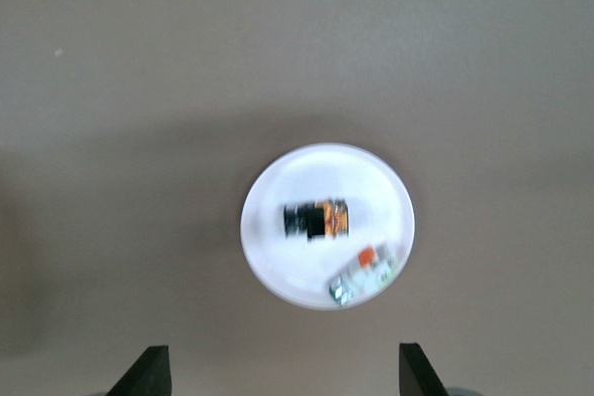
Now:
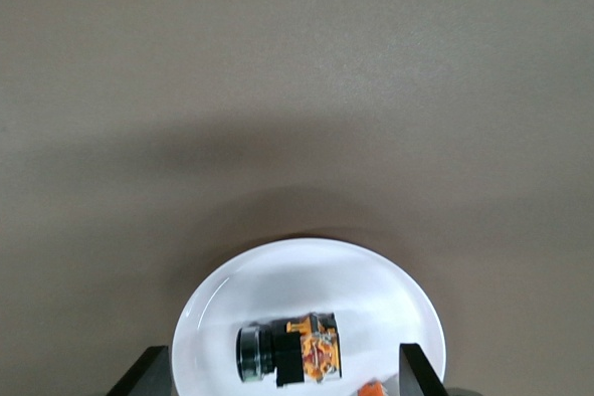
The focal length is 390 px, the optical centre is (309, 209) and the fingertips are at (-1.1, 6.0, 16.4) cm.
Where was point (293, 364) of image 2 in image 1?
[319, 225]
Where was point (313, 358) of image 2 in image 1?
[331, 222]
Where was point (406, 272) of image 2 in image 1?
[392, 171]
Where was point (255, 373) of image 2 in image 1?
[295, 232]
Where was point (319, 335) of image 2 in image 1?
[335, 207]
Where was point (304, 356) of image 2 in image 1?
[325, 221]
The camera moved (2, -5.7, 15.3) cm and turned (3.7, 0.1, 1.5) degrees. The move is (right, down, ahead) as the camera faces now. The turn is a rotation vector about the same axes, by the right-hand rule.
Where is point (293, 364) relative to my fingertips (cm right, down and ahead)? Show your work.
Match in image 1: (319, 225)
Lens distortion: small
With the camera's turn undone = (319, 225) rotated by (-3.7, -0.1, -1.5) degrees = (319, 250)
Disparity in y = 250 − 364 = -114 px
Pixels from centre = 250 − 209 = 41 px
Depth = (focal length × move down − pixels from centre × move ahead) / disparity = (390 × (-5.7) − 41 × 15.3) / (-114) = (-2223 − 627.3) / (-114) = -2850.3 / (-114) = 25.0 cm
Right of the camera = (x − centre x) × depth / focal length = (293 − 309) × 25.0 / 390 = -1.0 cm
Down from the camera = (y − centre y) × depth / focal length = (364 − 209) × 25.0 / 390 = 9.9 cm
Offset = (right, down, depth) − fingertips = (-1.0, 9.9, 25.0) − (-1.1, 6.0, 16.4) = (0.1, 3.9, 8.6) cm
Is that point where the fingertips would close? no
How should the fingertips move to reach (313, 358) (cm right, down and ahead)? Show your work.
Match in image 1: (331, 222)
Lens distortion: small
With the camera's turn undone = (331, 222) rotated by (-3.7, -0.1, -1.5) degrees = (331, 247)
Disparity in y = 247 − 358 = -111 px
Pixels from centre = 247 − 209 = 38 px
Depth = (focal length × move down − pixels from centre × move ahead) / disparity = (390 × (-5.7) − 38 × 15.3) / (-111) = (-2223 − 581.4) / (-111) = -2804.4 / (-111) = 25.3 cm
Right of the camera = (x − centre x) × depth / focal length = (313 − 309) × 25.3 / 390 = 0.3 cm
Down from the camera = (y − centre y) × depth / focal length = (358 − 209) × 25.3 / 390 = 9.7 cm
Offset = (right, down, depth) − fingertips = (0.3, 9.7, 25.3) − (-1.1, 6.0, 16.4) = (1.4, 3.7, 8.9) cm
Is that point where the fingertips would close? no
